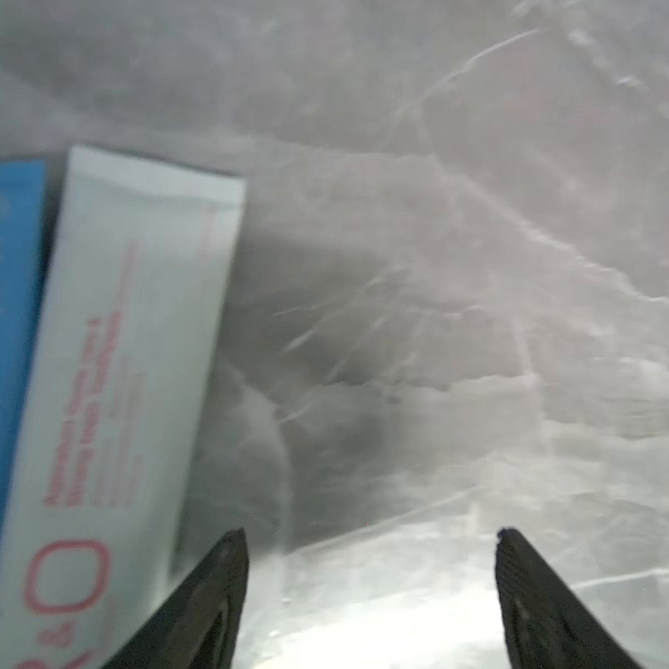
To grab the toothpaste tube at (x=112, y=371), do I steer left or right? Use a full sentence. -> Aligning the TCP with the toothpaste tube at (x=112, y=371) requires a shift to the left.
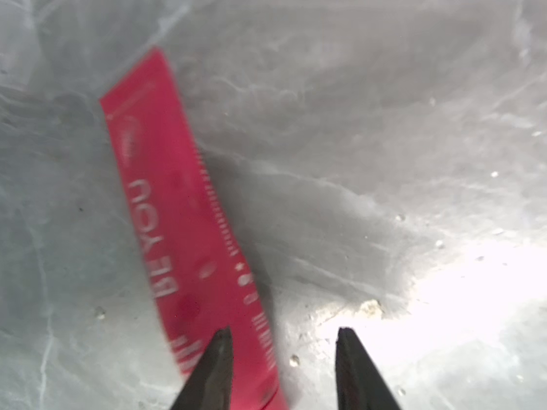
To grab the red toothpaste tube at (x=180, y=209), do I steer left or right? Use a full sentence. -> Aligning the TCP with the red toothpaste tube at (x=180, y=209) requires a shift to the left.
